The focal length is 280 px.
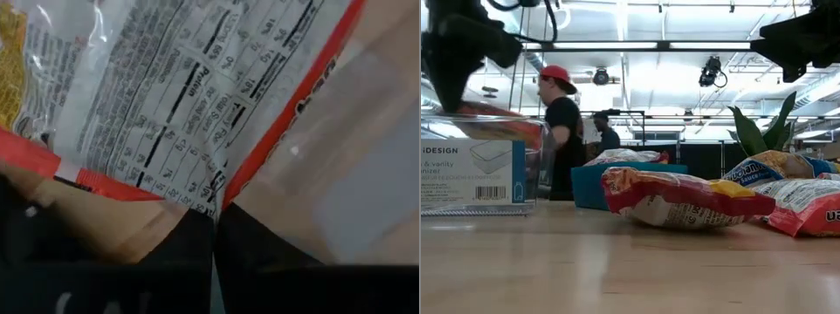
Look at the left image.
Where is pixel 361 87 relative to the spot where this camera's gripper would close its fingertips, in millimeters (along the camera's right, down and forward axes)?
(111, -72, 109)

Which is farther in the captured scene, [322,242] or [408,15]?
[322,242]

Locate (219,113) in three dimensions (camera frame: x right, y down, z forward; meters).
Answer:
(0.003, -0.014, 0.088)

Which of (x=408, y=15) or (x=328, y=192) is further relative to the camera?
(x=328, y=192)

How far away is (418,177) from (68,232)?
30.7 centimetres

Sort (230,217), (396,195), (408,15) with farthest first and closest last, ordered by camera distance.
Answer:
(396,195) → (408,15) → (230,217)

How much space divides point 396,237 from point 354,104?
12.9 centimetres

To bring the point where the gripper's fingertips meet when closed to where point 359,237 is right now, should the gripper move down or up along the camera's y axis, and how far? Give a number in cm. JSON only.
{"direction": "down", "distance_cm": 5.2}

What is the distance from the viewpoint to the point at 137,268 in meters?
0.034

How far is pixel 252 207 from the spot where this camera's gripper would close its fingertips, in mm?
145

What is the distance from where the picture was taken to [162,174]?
0.310 ft

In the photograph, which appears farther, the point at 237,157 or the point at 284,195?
the point at 284,195

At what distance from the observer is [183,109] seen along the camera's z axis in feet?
0.294

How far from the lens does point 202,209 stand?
0.286 feet

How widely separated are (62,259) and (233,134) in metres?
0.233

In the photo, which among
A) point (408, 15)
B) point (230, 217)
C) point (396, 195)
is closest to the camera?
point (230, 217)

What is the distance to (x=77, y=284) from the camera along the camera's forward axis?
33 millimetres

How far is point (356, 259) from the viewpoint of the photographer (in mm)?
268

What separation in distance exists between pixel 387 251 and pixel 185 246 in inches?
10.58

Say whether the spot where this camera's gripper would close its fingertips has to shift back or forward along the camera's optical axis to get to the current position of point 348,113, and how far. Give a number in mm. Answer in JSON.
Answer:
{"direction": "forward", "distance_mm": 115}

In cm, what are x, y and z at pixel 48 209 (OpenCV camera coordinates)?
(-15.1, 5.0, 25.3)

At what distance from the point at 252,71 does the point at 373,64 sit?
0.559 feet

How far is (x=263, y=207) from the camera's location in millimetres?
249

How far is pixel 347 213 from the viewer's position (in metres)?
0.254

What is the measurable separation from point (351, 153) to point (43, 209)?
271 millimetres

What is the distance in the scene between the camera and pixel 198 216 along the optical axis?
84 mm

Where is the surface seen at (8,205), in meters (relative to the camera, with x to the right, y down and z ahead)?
(-0.181, 0.043, 0.239)
